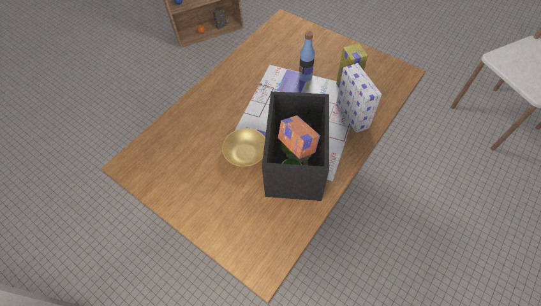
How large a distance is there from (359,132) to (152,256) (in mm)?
1317

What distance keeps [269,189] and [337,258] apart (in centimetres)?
90.5

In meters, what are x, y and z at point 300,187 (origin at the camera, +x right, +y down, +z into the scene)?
(0.098, 0.114, 1.100)

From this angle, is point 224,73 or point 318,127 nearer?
point 318,127

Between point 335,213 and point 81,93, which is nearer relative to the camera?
point 335,213

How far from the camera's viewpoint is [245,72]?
1.516 m

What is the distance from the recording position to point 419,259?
5.923 ft

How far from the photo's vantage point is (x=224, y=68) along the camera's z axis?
5.037ft

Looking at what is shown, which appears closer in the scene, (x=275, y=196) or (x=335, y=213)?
(x=275, y=196)

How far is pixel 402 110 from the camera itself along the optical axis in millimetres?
2342

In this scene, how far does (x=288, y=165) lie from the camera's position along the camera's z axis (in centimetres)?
100.1

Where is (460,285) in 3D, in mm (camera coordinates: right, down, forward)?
(981, 687, 1728)

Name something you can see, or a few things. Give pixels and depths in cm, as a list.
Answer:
- bowl (244, 147): 129.7 cm
- box (358, 97): 120.5 cm
- bottle (307, 58): 136.5 cm

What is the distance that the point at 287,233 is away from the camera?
111.6cm

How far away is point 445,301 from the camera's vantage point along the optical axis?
1.691m

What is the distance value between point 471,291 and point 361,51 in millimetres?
1361

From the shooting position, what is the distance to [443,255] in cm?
181.2

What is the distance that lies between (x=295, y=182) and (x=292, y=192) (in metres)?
0.083
